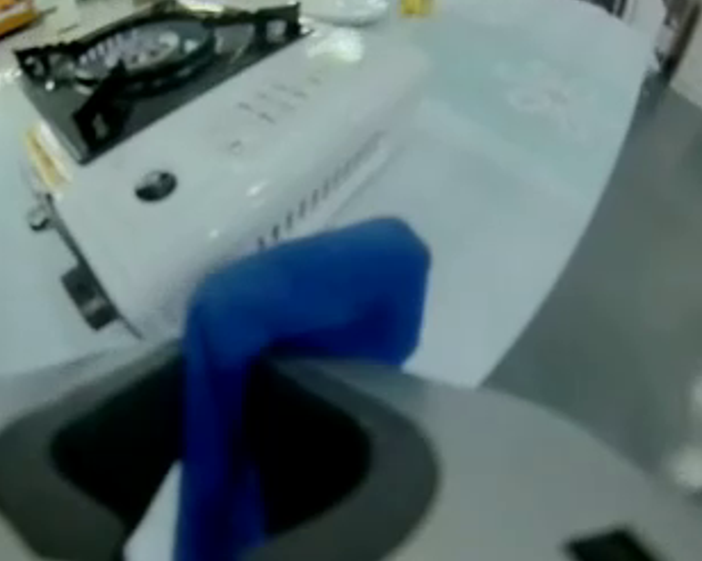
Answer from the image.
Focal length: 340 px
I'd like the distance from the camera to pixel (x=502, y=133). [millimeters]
331 mm
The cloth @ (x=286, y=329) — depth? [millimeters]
101 mm
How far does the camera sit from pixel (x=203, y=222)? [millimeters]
135 mm
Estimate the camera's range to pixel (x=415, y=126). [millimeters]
317 mm
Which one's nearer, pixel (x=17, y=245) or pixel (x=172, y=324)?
pixel (x=172, y=324)
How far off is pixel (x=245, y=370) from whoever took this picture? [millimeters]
101 mm
